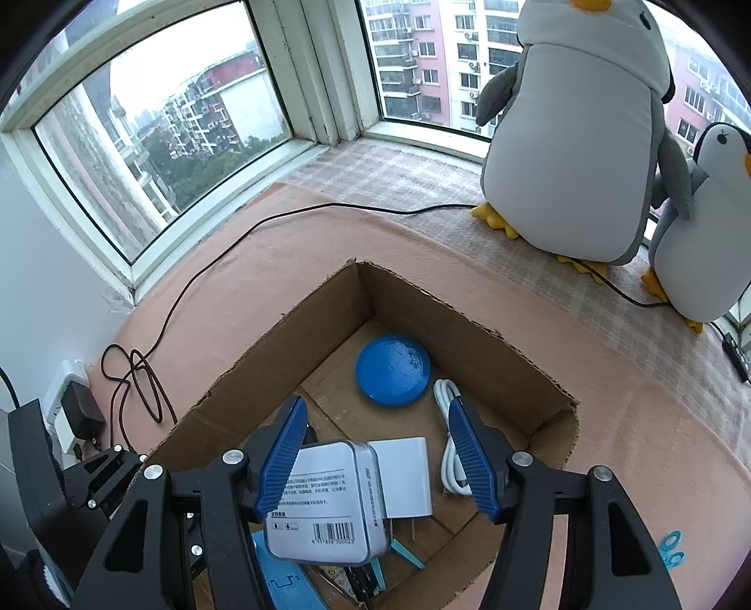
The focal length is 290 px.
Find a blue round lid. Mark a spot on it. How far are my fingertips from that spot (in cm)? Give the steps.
Where the fingertips would meet: at (379, 405), depth: about 12.9 cm
Blue round lid: at (392, 371), depth: about 18.7 cm
Forward = object depth - fingertip depth = 18.7 - 12.9 = 5.8 cm
Right of the fingertips: about 0.9 cm
Down from the fingertips: about -0.7 cm
Total distance = sqrt(forward^2 + right^2 + down^2) = sqrt(5.8^2 + 0.9^2 + (-0.7)^2) = 5.9 cm
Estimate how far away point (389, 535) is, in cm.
12.8
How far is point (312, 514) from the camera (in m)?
0.124
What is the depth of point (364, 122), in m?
0.402
